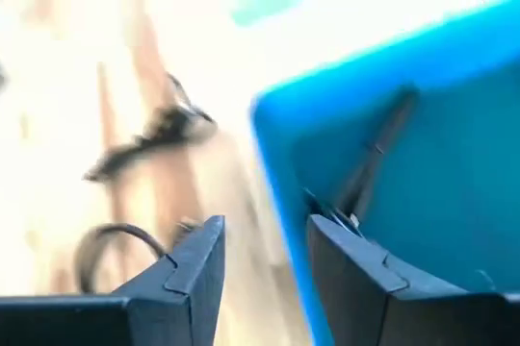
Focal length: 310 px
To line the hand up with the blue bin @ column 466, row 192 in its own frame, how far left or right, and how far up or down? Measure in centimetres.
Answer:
Right by 14.1 centimetres, down by 3.0 centimetres.
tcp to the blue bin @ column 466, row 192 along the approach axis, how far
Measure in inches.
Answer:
Approximately 3.7 inches.
